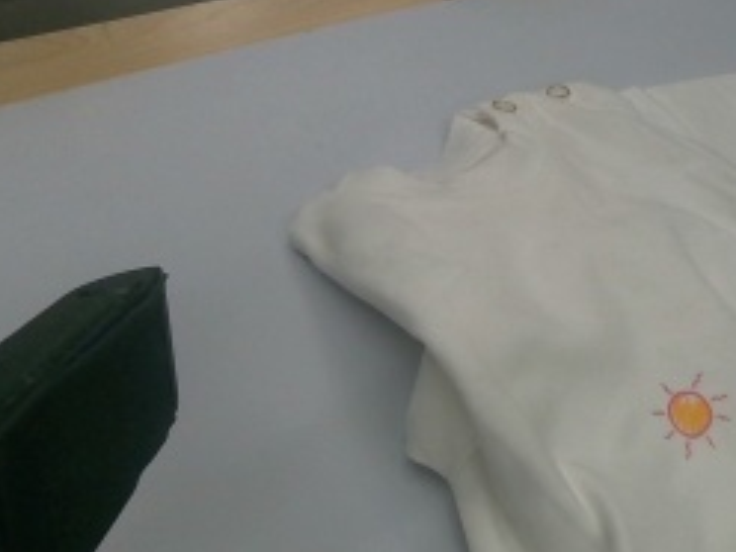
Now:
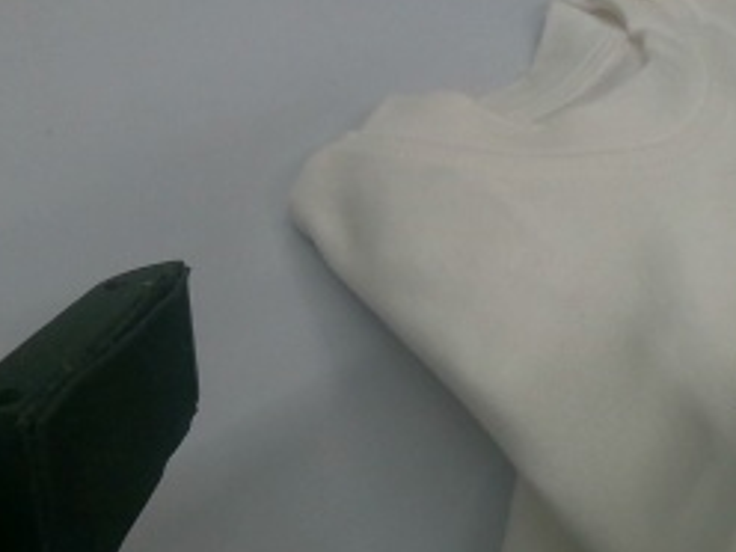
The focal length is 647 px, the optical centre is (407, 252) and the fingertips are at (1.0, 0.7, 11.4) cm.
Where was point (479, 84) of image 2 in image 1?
[407, 165]
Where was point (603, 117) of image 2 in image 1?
[478, 180]
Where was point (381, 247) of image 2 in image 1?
[344, 246]
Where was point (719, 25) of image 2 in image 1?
[559, 127]
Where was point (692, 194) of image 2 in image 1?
[527, 220]
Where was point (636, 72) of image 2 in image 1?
[501, 155]
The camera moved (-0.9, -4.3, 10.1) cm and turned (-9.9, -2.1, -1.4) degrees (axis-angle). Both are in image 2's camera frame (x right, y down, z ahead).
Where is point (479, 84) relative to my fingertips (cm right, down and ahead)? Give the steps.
In image 1: (407, 165)
Lens distortion: small
With the camera's turn undone = (407, 165) rotated by (9.9, 2.1, 1.4) degrees = (435, 47)
Shift in x = 435 - 479 = -44 px
Pixels from centre = 435 - 407 = 28 px
Depth = (focal length · move right - pixels from centre · move ahead) / shift = (647 · (-0.9) - 28 · 10.1) / (-44) = (-582.3 - 282.8) / (-44) = -865.1 / (-44) = 19.7 cm
Right of the camera = (x - centre x) · depth / focal length = (479 - 407) · 19.7 / 647 = 2.2 cm
Down from the camera = (y - centre y) · depth / focal length = (84 - 252) · 19.7 / 647 = -5.1 cm
From the fingertips = (right, down, depth) - fingertips = (2.2, -5.1, 19.7) - (1.0, 0.7, 11.4) = (1.2, -5.8, 8.3) cm
Is that point where the fingertips would close? no
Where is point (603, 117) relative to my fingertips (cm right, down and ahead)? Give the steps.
In image 1: (478, 180)
Lens distortion: small
With the camera's turn undone = (478, 180) rotated by (9.9, 2.1, 1.4) degrees = (508, 65)
Shift in x = 508 - 603 = -95 px
Pixels from centre = 508 - 407 = 101 px
Depth = (focal length · move right - pixels from centre · move ahead) / shift = (647 · (-0.9) - 101 · 10.1) / (-95) = (-582.3 - 1020.1) / (-95) = -1602.4 / (-95) = 16.9 cm
Right of the camera = (x - centre x) · depth / focal length = (603 - 407) · 16.9 / 647 = 5.1 cm
Down from the camera = (y - centre y) · depth / focal length = (117 - 252) · 16.9 / 647 = -3.5 cm
From the fingertips = (right, down, depth) - fingertips = (5.1, -3.5, 16.9) - (1.0, 0.7, 11.4) = (4.1, -4.2, 5.5) cm
Is that point where the fingertips would close? no
